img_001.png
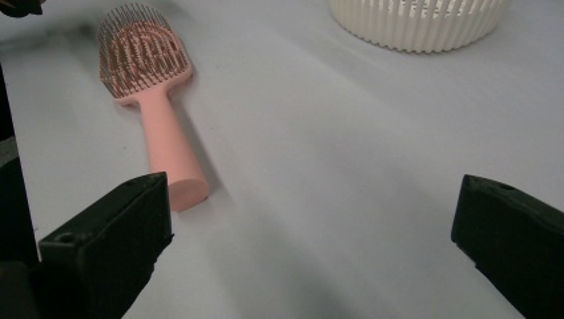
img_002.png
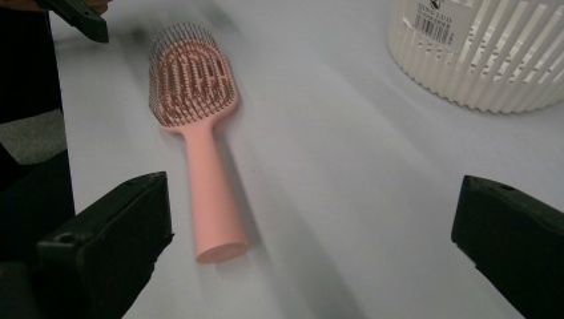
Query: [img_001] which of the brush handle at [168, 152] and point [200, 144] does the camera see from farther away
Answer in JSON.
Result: {"estimate": "point [200, 144]"}
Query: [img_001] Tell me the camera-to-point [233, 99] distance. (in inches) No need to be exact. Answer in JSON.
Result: {"estimate_in": 9}
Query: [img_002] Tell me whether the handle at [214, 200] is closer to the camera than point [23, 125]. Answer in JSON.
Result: {"estimate": true}
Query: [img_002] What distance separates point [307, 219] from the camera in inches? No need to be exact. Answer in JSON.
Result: {"estimate_in": 7}
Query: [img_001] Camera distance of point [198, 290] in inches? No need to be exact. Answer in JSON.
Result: {"estimate_in": 6}
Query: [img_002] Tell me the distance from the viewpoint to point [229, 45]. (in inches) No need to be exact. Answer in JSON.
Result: {"estimate_in": 12}
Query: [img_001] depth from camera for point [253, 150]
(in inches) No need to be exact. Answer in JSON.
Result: {"estimate_in": 8}
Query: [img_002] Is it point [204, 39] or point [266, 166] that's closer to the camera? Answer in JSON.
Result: {"estimate": "point [266, 166]"}
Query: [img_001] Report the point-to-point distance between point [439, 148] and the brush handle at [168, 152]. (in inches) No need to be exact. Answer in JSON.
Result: {"estimate_in": 6}
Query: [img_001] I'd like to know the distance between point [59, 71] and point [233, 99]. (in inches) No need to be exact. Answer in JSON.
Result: {"estimate_in": 8}
